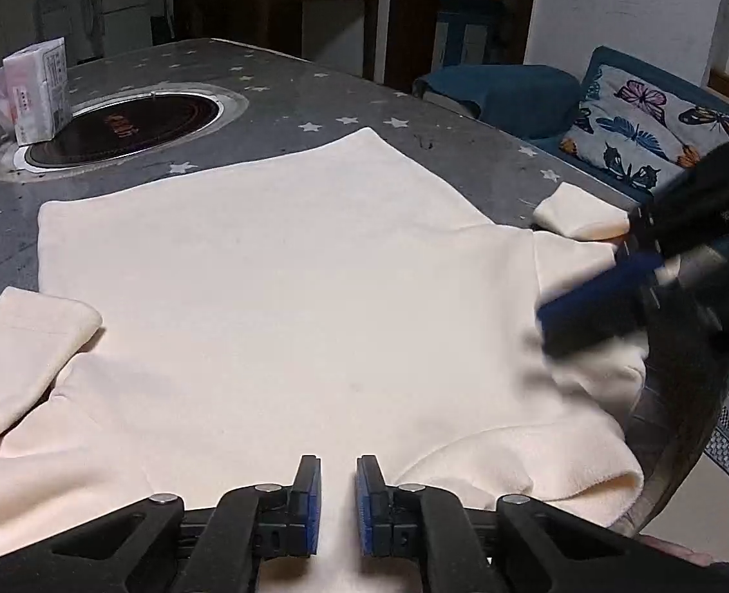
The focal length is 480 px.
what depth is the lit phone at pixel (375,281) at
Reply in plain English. I don't see any lit phone in this image.
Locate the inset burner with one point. (130,131)
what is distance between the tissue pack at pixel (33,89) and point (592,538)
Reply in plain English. The Euclidean distance from the tissue pack at pixel (33,89) to point (592,538) measures 61.4 centimeters.
